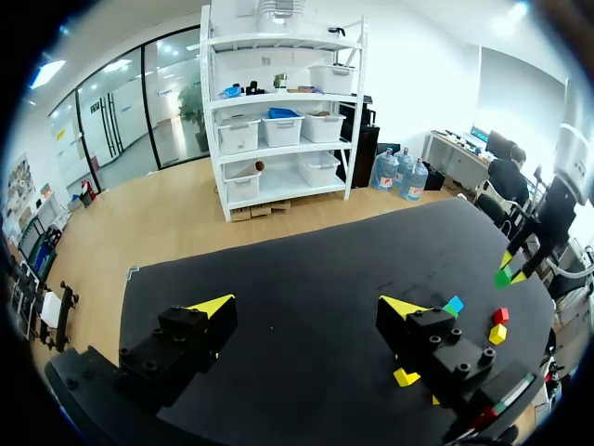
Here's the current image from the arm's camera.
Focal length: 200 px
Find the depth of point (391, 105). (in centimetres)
roughly 178.3 cm
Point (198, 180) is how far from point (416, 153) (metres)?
roughly 2.961 m
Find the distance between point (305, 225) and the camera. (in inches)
roughly 62.4 in
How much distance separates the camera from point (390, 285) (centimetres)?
roughly 34.3 cm
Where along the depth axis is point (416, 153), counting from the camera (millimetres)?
roughly 2326 mm
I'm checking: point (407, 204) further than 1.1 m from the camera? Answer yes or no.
yes
